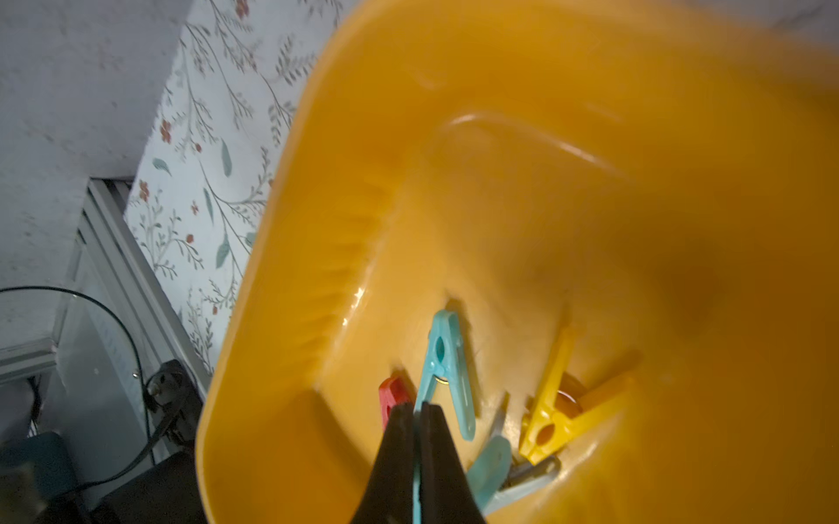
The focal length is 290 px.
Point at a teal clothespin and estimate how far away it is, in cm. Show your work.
Position in the image: (444, 368)
Opposite edges: (420, 380), (467, 373)
Apparent span = √((467 − 420)² + (380 − 373)²) = 48 px
True span ≈ 2.3 cm
Depth = focal length × true span ÷ apparent span = 290 × 2.3 ÷ 48 = 13.9 cm
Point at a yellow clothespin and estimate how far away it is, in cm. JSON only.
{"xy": [555, 422], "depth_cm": 12.0}
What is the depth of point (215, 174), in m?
0.229
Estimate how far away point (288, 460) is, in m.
0.165
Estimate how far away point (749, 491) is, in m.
0.081
